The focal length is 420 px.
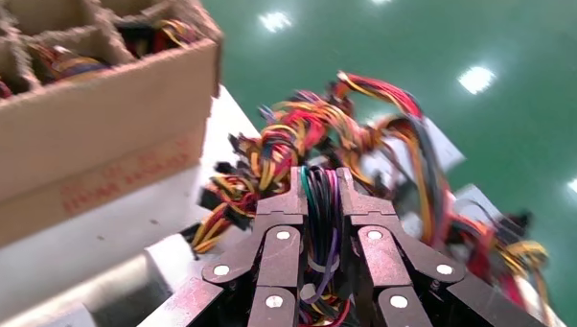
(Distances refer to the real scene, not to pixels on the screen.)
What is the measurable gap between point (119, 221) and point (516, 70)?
2108mm

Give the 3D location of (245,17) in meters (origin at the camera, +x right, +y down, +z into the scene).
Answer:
(-0.207, -0.708, 2.062)

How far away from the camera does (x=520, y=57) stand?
217.2 centimetres

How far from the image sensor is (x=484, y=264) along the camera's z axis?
1.035 feet

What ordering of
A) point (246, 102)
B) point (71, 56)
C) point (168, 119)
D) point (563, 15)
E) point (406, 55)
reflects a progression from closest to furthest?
point (71, 56) < point (168, 119) < point (246, 102) < point (406, 55) < point (563, 15)

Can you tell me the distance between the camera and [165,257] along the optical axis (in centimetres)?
38.1

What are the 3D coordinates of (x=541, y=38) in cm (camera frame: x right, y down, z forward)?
(139.6, -68.8, 230.5)

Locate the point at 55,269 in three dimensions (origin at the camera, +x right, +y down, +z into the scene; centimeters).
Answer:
(-32.0, 14.6, 56.8)

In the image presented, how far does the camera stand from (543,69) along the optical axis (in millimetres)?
2154

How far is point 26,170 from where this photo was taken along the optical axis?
45.8cm

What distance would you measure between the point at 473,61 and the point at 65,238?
2.032 metres

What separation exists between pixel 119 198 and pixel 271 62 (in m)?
1.406

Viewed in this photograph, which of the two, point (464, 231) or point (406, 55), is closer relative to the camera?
point (464, 231)

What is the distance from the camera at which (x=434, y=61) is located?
6.791ft

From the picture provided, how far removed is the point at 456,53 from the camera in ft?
6.923

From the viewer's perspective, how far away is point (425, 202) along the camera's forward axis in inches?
13.71

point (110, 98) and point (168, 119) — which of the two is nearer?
point (110, 98)

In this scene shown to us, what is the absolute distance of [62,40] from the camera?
0.470 m

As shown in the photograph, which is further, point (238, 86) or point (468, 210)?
point (238, 86)

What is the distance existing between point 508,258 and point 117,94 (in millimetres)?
407

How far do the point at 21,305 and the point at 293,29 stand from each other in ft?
5.946

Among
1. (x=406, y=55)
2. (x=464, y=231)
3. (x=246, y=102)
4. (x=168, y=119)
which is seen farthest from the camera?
(x=406, y=55)

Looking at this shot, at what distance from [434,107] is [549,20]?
1.163m
